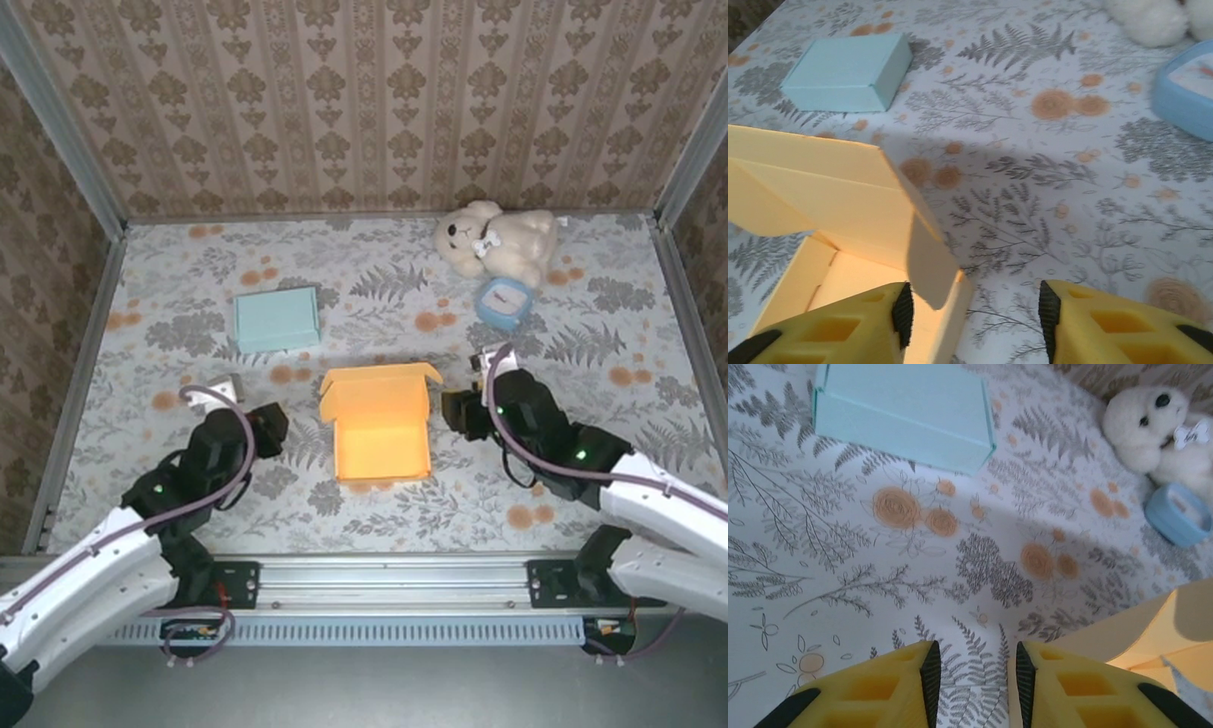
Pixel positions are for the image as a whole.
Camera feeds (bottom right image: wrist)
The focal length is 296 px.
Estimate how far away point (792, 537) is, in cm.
19.9
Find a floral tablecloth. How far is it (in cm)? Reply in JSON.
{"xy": [842, 584], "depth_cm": 20.2}
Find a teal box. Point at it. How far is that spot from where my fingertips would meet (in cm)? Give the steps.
Where the fingertips would meet: pixel (978, 654), depth: about 9.4 cm
Teal box: pixel (903, 409), depth: about 24.0 cm
Ahead = object depth - fingertip depth = 24.0 - 9.4 = 14.6 cm
Right of the fingertips: about -5.9 cm
Down from the fingertips: about -14.6 cm
Distance = sqrt(ahead^2 + right^2 + down^2) = sqrt(14.6^2 + (-5.9)^2 + (-14.6)^2) = 21.5 cm
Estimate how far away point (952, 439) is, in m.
0.259
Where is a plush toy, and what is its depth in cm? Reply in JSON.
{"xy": [1148, 425], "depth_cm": 44.5}
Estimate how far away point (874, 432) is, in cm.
24.4
